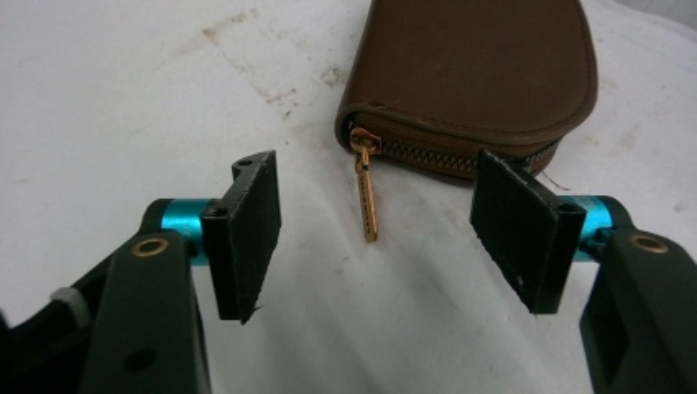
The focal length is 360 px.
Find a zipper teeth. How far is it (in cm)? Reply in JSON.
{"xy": [408, 151], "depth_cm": 12.2}
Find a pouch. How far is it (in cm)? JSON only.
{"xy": [472, 77], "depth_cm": 12.1}
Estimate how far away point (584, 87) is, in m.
0.120
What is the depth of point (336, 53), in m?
0.162
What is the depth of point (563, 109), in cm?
11.5
